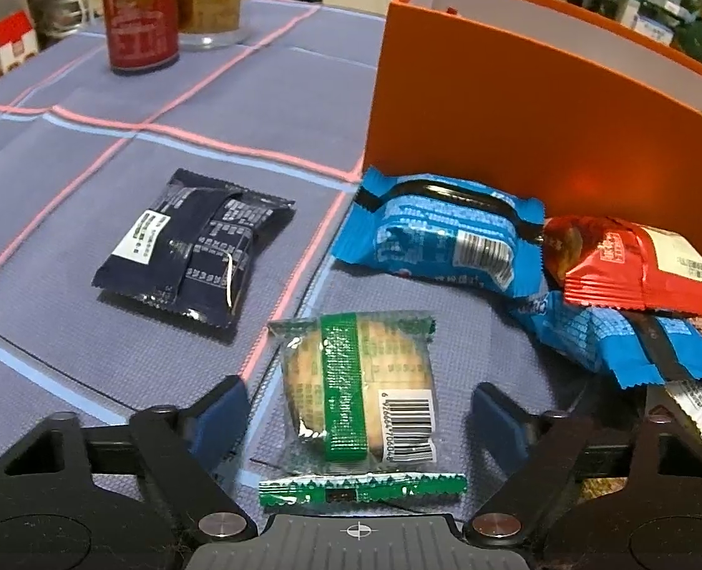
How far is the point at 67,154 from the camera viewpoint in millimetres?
252

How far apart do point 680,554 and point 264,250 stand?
0.649 ft

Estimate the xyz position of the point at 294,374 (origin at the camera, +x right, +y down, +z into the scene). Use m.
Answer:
(-0.019, 0.030, 0.151)

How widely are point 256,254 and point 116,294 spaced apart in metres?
0.067

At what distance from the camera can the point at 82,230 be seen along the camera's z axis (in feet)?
0.689

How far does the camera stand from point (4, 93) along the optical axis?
1.025 feet

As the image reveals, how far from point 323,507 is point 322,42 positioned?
40.9 centimetres

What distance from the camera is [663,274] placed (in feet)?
0.514

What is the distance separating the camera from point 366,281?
209mm

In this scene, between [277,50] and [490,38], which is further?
[277,50]

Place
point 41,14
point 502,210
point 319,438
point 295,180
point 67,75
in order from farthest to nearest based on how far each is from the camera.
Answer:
point 41,14 > point 67,75 > point 295,180 > point 502,210 > point 319,438

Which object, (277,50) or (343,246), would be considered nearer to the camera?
(343,246)

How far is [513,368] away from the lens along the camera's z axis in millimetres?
186

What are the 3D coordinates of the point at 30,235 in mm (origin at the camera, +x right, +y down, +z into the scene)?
(-170, -26, 204)

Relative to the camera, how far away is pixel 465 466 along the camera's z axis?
154mm

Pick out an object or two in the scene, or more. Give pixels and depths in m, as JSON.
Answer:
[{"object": "red can", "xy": [140, 5], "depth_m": 0.291}, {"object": "orange box", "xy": [543, 127], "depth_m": 0.202}, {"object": "dark navy packet", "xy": [196, 255], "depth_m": 0.186}]

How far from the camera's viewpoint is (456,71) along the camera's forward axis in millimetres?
197

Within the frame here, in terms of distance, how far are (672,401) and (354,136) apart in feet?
0.784
